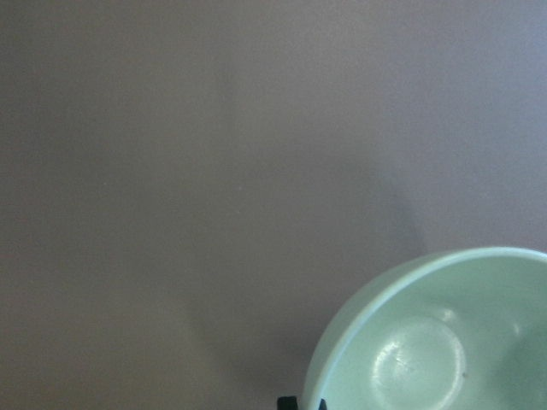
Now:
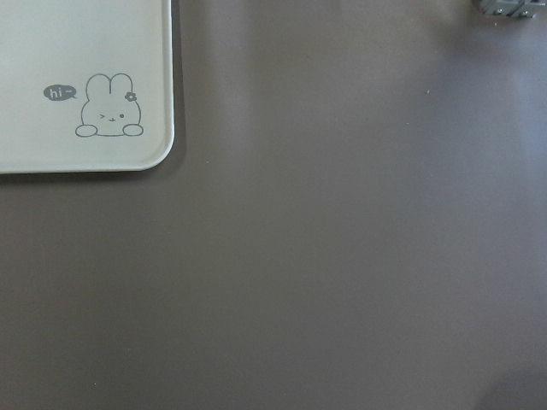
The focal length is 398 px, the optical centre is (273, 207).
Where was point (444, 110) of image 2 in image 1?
out of view
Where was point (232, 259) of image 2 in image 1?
out of view
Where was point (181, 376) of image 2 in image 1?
out of view
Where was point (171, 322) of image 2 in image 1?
out of view
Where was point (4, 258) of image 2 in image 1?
out of view
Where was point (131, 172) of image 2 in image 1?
out of view
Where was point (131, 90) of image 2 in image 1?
out of view
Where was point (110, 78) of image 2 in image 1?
out of view
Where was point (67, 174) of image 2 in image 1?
out of view
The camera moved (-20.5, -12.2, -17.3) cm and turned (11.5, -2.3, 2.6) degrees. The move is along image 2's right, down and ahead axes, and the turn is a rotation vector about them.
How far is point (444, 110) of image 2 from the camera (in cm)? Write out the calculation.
Match in image 1: out of view, so can't triangulate
Depth ≈ 41.9 cm
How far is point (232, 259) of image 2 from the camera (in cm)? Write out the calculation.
Match in image 1: out of view, so can't triangulate
Depth ≈ 36.4 cm
